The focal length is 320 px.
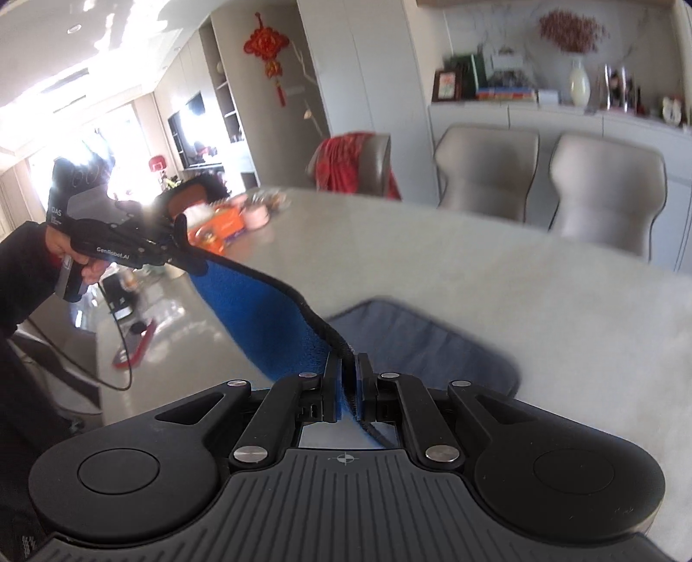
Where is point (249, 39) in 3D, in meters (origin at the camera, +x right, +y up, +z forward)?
(-0.939, 2.337, 2.286)

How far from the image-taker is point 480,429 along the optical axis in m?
0.06

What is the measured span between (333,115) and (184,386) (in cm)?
183.2

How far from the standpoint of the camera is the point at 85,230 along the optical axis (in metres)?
0.26

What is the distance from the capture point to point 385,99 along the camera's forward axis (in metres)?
1.49

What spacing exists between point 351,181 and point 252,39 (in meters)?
2.28

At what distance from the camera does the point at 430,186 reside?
162.3 centimetres

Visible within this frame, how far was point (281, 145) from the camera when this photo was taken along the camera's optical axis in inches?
116.68

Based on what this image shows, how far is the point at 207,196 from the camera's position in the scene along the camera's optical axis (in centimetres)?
153.0

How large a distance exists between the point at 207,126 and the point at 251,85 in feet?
3.12

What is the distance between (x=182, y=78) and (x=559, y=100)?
393.6 centimetres

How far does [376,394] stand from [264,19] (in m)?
3.52

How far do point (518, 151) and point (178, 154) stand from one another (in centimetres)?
496.3

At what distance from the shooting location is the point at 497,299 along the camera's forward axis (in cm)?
47.2

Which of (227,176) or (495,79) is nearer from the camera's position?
(495,79)

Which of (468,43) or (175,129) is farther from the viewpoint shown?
(175,129)

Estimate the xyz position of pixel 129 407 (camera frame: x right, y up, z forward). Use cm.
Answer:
(-36.9, -20.5, 42.4)

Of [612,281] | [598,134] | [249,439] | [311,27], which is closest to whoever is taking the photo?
[249,439]

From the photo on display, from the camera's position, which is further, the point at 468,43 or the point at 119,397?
the point at 468,43

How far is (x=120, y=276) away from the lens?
710 mm

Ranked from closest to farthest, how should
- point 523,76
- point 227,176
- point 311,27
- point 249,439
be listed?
point 249,439
point 523,76
point 311,27
point 227,176

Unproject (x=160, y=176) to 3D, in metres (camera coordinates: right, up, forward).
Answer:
(-3.023, 1.770, 4.314)

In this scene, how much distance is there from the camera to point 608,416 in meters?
0.26
